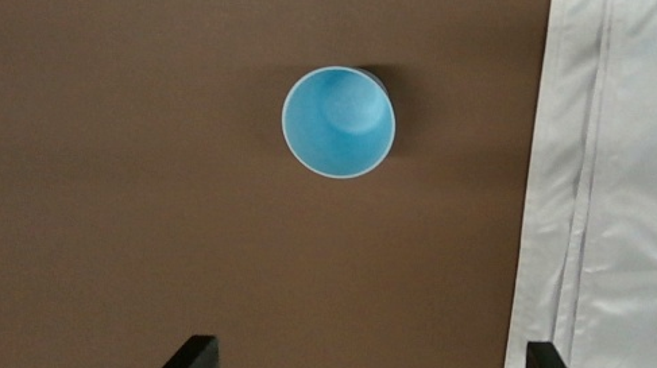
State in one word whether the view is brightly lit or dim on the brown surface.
Dim
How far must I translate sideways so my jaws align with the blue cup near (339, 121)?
left: 4.5 cm
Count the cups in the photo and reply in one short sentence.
There is one cup.
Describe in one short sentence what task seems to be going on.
The gripper seems to be positioned above a cup, perhaps to pick it up.
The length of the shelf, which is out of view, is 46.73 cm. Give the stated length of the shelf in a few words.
46.73 cm
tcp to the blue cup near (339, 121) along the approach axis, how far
27.5 cm
